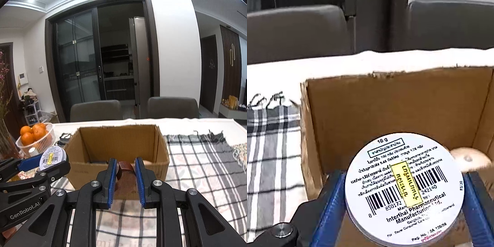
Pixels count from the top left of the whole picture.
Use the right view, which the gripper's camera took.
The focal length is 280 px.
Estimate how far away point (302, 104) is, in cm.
24.3
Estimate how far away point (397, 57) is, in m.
0.668
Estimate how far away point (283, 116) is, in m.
0.458
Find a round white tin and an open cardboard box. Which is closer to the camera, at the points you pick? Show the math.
Round white tin: pixel (405, 192), depth ~ 10.6 cm
Open cardboard box: pixel (398, 108), depth ~ 32.9 cm
Comparison: 10.6 < 32.9
Answer: round white tin
